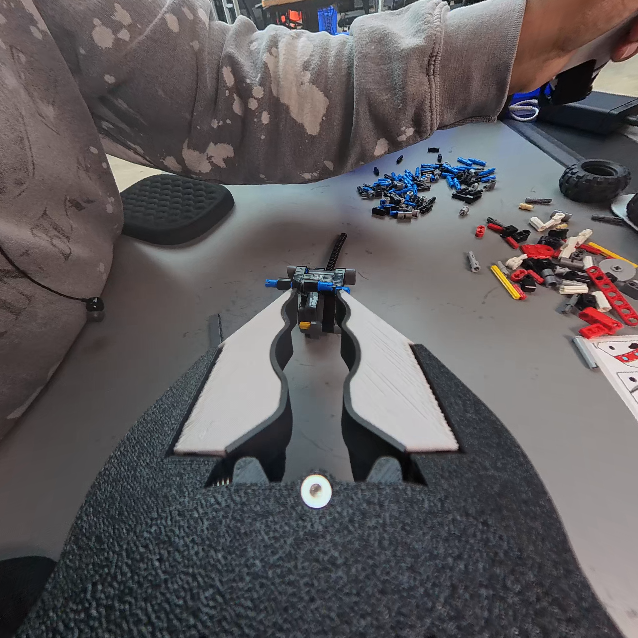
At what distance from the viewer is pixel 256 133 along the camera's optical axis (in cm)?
24.8

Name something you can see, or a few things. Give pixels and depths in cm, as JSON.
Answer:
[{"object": "grey table", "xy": [439, 312], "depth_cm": 22.4}, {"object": "black ribbed hose", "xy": [336, 248], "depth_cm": 27.4}, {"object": "tyre", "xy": [593, 179], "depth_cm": 27.2}]

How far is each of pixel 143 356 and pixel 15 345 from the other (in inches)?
3.01

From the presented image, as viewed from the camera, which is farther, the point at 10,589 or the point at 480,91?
the point at 480,91

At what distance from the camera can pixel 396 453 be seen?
64 millimetres

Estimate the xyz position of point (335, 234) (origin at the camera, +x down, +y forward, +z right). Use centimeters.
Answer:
(-9.7, 30.5, 1.8)

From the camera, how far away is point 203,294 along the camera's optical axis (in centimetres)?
26.8

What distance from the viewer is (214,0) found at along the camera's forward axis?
11.322 feet

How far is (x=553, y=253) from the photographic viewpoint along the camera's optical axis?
0.806 ft

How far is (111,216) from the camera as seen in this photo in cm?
29.0

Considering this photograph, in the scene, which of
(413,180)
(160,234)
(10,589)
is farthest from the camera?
(413,180)

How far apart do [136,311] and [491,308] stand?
12.81 inches

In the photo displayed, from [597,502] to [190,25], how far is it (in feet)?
1.376

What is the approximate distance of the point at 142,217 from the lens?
0.338 metres

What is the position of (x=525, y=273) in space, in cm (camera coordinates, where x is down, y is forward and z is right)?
(-4.0, 23.3, 18.0)

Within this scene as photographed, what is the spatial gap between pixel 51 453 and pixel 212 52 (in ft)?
1.094

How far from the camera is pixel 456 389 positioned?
0.256 ft

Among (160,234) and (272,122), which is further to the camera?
(160,234)
